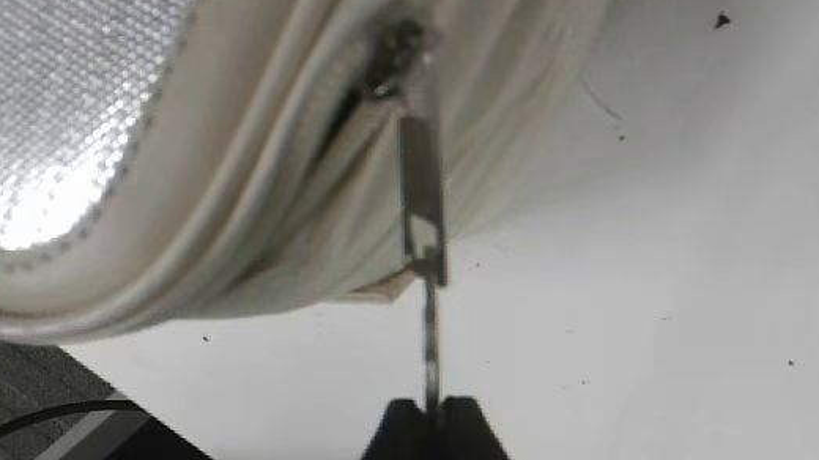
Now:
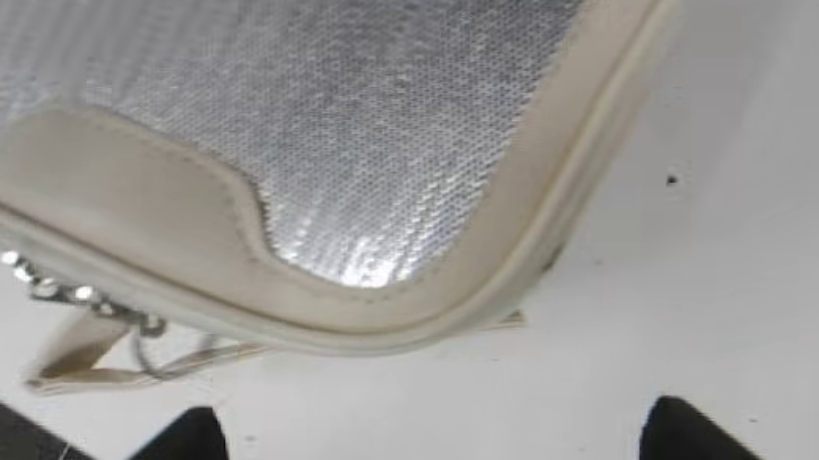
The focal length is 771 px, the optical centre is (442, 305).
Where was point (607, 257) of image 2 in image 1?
[621, 138]
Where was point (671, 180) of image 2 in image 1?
[722, 20]
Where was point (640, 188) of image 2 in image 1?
[674, 36]
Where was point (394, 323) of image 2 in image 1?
[47, 302]
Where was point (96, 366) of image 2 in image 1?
hidden
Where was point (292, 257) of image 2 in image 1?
out of view
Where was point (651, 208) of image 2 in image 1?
[688, 67]
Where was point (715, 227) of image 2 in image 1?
[783, 94]
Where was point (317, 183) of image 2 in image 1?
out of view
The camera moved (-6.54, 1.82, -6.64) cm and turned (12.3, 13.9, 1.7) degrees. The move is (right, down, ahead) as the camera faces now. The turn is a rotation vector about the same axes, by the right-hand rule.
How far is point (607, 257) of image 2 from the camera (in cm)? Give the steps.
In image 1: (621, 138)
Lens distortion: small
Corrected for the turn = (621, 138) rotated by (-12.3, -13.9, -1.7) degrees = (426, 307)
Parallax in x = 426 - 607 = -181 px
Pixels from centre = 426 - 442 = -16 px
Depth = (focal length * move right - pixels from centre * move ahead) / parallax = (771 * (-6.54) - (-16) * (-6.64)) / (-181) = (-5042.34 - 106.24) / (-181) = -5148.58 / (-181) = 28.4 cm
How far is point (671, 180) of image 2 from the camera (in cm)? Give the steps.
In image 1: (722, 20)
Lens distortion: small
Corrected for the turn = (722, 20) rotated by (-12.3, -13.9, -1.7) degrees = (509, 203)
Parallax in x = 509 - 671 = -162 px
Pixels from centre = 509 - 442 = 67 px
Depth = (focal length * move right - pixels from centre * move ahead) / parallax = (771 * (-6.54) - 67 * (-6.64)) / (-162) = (-5042.34 - (-444.88)) / (-162) = -4597.46 / (-162) = 28.4 cm
